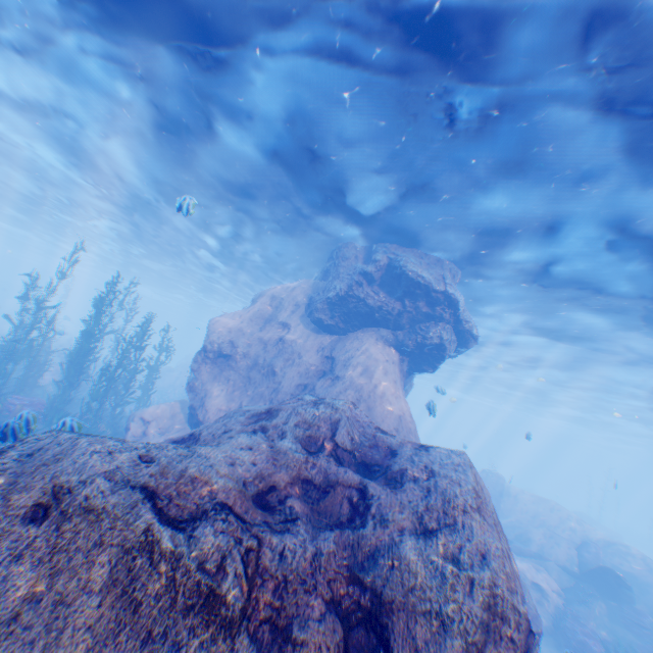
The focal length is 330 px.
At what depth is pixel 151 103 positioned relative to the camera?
10.7 meters

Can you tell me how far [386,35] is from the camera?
6.56 meters

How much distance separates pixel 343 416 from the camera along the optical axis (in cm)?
690

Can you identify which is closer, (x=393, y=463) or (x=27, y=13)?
(x=393, y=463)

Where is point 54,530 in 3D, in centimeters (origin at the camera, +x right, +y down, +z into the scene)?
(-241, 180, 289)

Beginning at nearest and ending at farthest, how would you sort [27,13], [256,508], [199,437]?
[256,508]
[199,437]
[27,13]

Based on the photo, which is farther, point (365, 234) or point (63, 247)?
point (63, 247)

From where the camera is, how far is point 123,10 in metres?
7.84

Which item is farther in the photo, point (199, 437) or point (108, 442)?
point (199, 437)

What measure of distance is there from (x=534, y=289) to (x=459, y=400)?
207ft

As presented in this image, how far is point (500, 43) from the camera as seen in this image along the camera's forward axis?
6086 mm

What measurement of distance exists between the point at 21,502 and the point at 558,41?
9991 millimetres

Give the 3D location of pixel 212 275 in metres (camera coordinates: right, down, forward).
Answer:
(-10.99, -4.88, 31.53)

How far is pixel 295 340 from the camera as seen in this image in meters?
14.1

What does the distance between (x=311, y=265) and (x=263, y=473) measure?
16.6 meters

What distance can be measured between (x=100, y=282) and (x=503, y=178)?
80.8 metres

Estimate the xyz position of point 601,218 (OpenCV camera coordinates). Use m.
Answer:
(7.91, -3.10, 9.39)

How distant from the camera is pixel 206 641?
288 centimetres

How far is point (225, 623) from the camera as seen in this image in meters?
2.98

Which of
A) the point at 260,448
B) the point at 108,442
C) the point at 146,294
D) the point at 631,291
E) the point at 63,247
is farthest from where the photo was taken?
the point at 146,294

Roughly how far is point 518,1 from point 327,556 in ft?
29.4

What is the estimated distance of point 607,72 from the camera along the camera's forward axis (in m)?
6.01

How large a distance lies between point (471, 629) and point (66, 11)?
584 inches
